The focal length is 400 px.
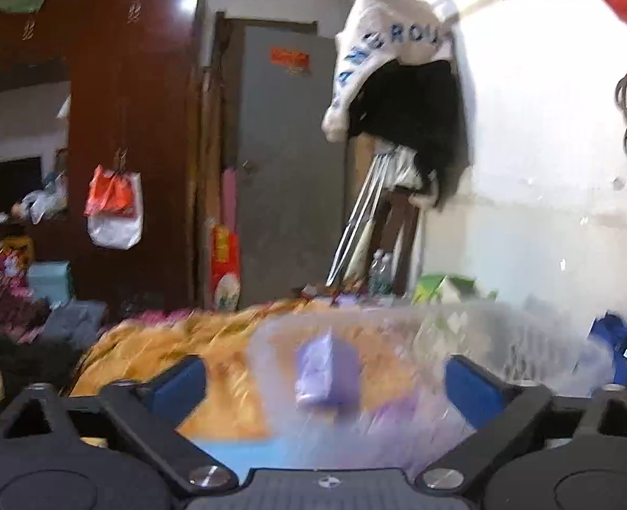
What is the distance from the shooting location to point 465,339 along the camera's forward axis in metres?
0.402

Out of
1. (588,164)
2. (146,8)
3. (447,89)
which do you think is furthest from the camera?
(146,8)

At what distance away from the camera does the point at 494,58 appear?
108.6cm

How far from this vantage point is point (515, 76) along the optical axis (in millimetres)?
1001

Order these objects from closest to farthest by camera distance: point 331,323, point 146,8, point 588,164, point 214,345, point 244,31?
1. point 331,323
2. point 588,164
3. point 214,345
4. point 146,8
5. point 244,31

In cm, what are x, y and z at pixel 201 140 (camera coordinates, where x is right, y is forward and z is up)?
(-74.6, 248.0, 76.5)

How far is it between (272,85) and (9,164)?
198.2cm

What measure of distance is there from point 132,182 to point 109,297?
0.722 metres

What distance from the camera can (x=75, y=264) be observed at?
2134mm

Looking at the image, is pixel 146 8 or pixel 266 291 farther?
pixel 266 291

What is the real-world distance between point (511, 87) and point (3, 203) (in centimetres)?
300.2

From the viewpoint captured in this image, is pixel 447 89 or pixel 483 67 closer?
pixel 483 67

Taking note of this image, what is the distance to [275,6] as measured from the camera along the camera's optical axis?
8.373ft

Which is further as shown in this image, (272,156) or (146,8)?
(272,156)

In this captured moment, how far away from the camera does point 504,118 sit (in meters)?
1.082

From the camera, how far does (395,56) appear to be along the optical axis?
4.011 feet

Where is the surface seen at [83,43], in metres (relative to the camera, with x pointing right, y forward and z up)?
(-1.430, 1.882, 1.319)

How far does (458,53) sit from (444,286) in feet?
3.108

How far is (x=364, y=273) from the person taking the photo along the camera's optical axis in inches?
73.42

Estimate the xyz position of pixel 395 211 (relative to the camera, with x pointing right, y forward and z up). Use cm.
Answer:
(37.7, 178.1, 19.9)

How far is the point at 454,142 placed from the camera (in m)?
1.321

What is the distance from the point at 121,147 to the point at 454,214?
187.3 centimetres

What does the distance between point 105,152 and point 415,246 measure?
183.2cm
